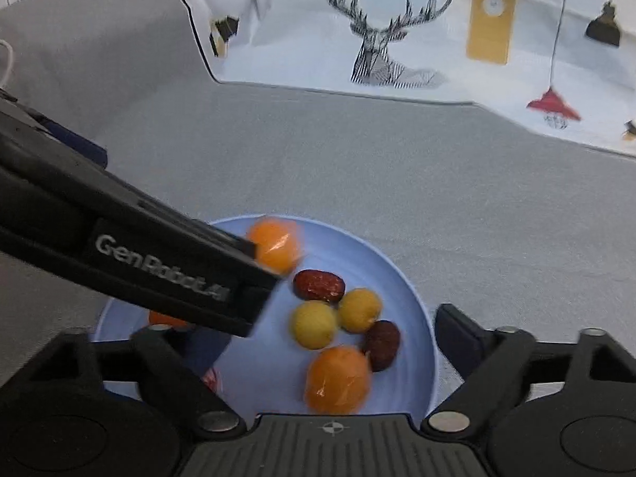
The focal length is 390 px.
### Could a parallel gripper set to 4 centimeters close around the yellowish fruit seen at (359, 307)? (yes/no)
yes

